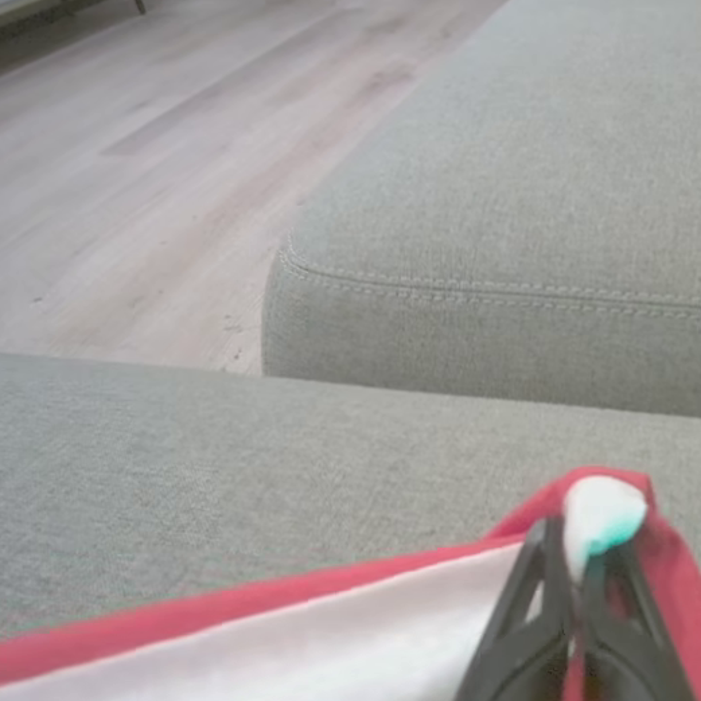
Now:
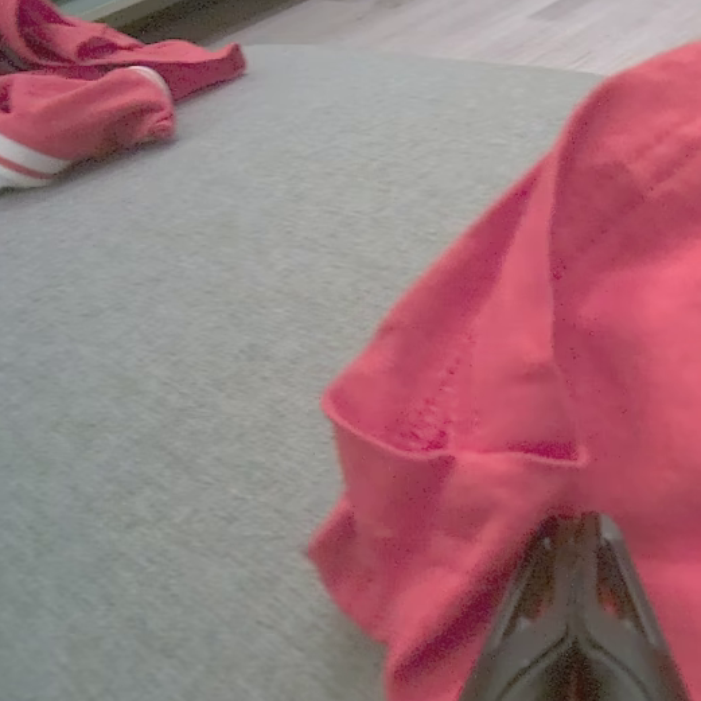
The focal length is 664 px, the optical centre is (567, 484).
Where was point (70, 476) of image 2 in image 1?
out of view
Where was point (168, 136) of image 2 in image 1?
out of view
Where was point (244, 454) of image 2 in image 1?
out of view
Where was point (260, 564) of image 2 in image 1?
out of view
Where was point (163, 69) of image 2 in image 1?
out of view
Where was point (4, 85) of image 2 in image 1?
out of view
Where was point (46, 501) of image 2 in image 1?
out of view
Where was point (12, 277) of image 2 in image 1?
out of view
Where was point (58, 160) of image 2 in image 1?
out of view
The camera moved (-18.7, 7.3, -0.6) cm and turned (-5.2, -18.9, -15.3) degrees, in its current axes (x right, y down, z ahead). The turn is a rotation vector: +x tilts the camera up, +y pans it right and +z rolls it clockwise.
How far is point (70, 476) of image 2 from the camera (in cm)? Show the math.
Same point in image 1: out of view, so can't triangulate
Depth by eye ~ 16.4 cm
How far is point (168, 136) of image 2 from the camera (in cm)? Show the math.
Same point in image 1: out of view, so can't triangulate
Depth by eye ~ 29.8 cm
